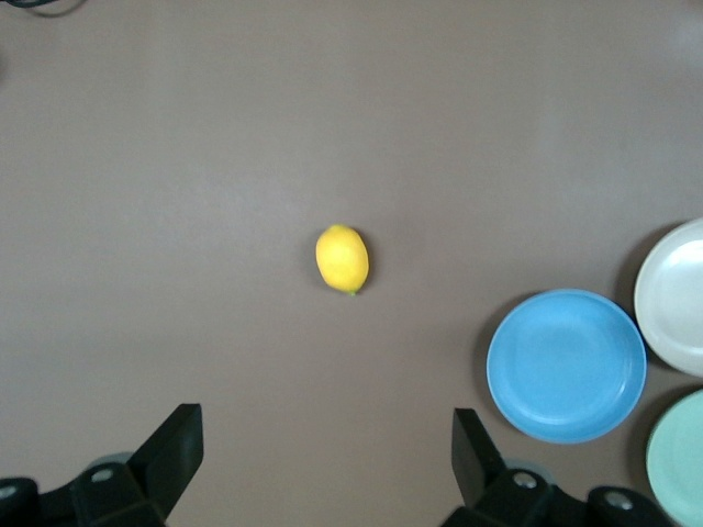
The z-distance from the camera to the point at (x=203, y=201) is 23 inches.
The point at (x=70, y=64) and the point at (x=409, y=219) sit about 20 inches from each other.
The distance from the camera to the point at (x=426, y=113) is 22 inches.
